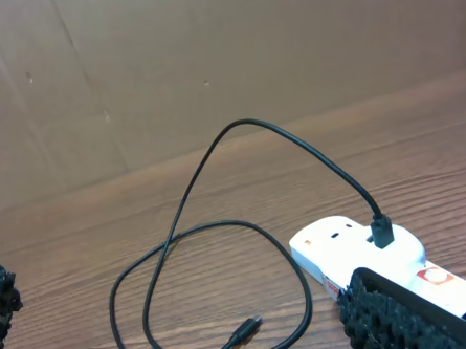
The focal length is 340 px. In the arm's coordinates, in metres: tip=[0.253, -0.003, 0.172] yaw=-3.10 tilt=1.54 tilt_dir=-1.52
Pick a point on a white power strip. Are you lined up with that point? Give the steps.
White power strip: pixel (355, 246)
Where the gripper would land if it went straight down: below the picture
Error right in the picture ≈ 0.091 m
Error up in the picture ≈ 0.131 m
Picture right, in the arm's axes = (cos(yaw), sin(yaw)) = (cos(-3.10), sin(-3.10)) = (-0.999, -0.042)
Picture up, in the arm's axes = (-sin(yaw), cos(yaw)) = (0.042, -0.999)
Move = error right × picture right + error up × picture up = 0.091 × (-0.999, -0.042) + 0.131 × (0.042, -0.999) = (-0.085, -0.135) m
Target = tip + move = (0.253, -0.003) + (-0.085, -0.135) = (0.168, -0.138) m
Length of the move = √((-0.085)² + (-0.135)²) = 0.160 m
Lined up (within 0.02 m)? 0.160 ≥ 0.02, so no
